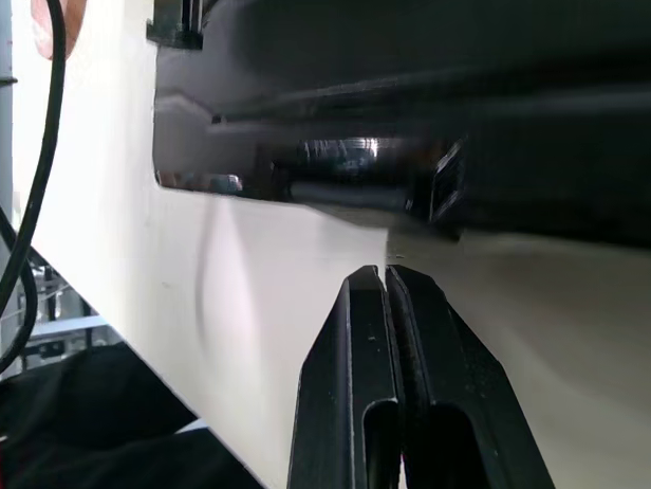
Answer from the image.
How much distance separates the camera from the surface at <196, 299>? 186 millimeters
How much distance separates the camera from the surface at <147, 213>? 218 millimeters
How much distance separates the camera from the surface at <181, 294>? 196 millimeters
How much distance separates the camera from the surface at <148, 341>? 228 millimeters
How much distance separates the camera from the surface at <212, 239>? 173 millimeters
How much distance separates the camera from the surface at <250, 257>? 154 millimeters
